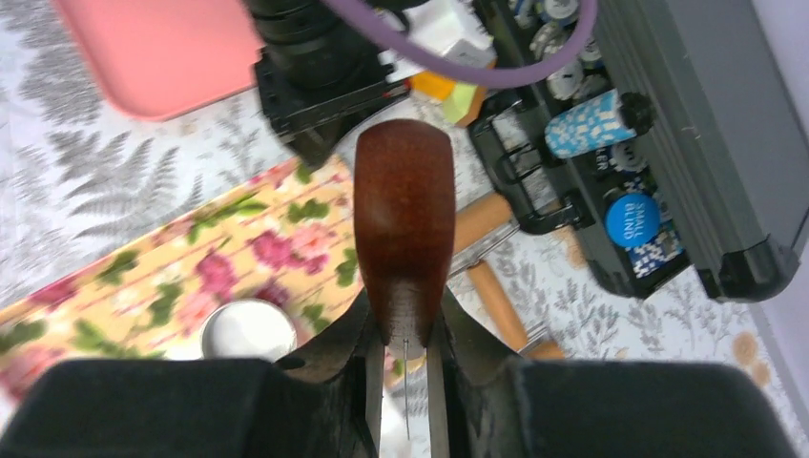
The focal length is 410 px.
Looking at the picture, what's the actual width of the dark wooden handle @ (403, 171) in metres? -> 0.015 metres.
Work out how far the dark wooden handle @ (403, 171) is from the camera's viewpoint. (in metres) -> 0.060 metres.
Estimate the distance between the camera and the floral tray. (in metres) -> 0.349 metres.
